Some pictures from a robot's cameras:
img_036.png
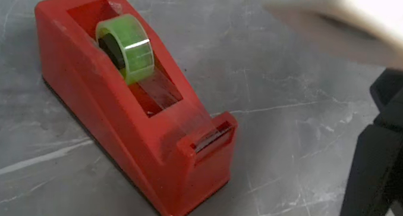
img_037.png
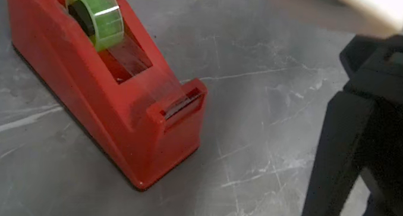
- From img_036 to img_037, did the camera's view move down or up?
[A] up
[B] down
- B
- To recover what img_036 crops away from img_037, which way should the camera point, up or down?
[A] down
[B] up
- A
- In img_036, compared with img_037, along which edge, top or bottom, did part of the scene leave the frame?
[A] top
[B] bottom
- B
